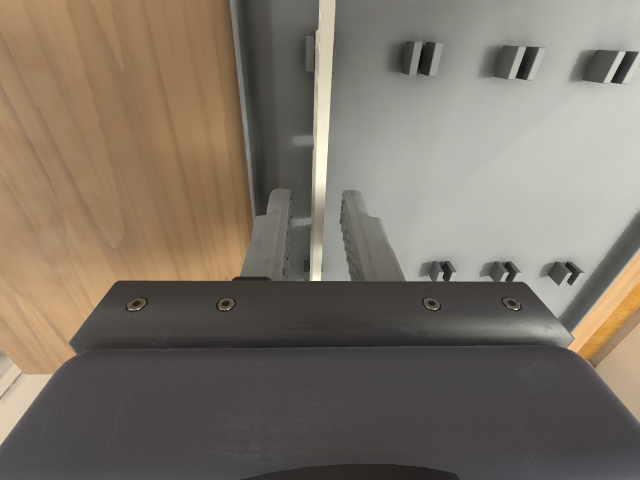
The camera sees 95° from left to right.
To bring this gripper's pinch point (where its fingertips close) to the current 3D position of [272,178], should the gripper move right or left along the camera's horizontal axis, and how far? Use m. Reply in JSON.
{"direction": "left", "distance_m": 0.028}

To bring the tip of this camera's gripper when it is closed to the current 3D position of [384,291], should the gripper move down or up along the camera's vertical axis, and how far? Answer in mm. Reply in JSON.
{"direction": "down", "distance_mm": 32}

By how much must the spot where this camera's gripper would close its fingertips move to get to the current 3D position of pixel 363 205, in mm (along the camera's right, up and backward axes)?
(23, -2, 19)

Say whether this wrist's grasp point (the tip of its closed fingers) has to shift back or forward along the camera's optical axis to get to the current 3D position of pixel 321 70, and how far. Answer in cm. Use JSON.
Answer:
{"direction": "back", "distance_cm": 5.3}

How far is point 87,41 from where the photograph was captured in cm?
14.5

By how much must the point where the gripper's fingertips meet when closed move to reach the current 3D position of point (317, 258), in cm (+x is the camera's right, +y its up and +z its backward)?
(0.1, -2.9, 0.3)

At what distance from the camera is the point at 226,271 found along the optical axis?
0.232 metres

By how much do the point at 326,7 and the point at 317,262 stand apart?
110 mm

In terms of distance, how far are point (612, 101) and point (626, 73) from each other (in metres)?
0.025

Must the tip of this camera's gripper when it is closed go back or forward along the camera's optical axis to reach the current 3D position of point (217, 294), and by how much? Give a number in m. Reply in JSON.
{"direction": "back", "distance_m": 0.090}

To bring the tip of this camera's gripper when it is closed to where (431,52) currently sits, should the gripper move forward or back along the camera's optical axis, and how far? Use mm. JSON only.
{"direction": "back", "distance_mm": 22}

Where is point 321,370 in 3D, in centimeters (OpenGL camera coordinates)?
(0.0, -2.5, -5.7)

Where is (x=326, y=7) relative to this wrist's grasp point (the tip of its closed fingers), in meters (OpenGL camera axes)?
(0.004, 0.059, 0.064)

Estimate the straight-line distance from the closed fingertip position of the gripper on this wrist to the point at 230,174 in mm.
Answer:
64

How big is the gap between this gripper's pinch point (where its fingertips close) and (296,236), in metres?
0.053

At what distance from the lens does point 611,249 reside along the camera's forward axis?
0.754ft

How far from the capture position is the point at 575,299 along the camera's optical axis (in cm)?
26.1

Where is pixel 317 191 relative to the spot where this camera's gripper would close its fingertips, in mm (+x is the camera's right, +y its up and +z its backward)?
(1, 4, 26)

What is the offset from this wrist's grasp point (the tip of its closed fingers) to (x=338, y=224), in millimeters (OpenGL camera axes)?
(15, -8, -44)
